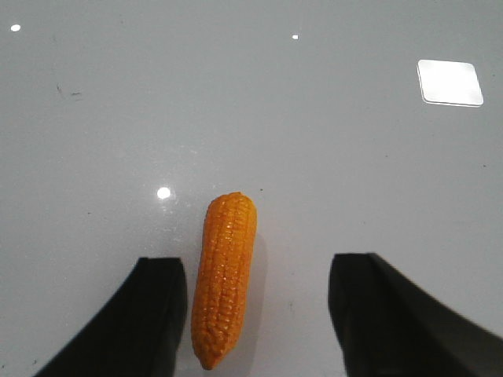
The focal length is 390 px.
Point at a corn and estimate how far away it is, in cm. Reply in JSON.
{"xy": [218, 306], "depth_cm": 28.3}
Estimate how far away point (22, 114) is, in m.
0.425
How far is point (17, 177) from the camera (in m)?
0.380
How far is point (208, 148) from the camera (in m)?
0.405
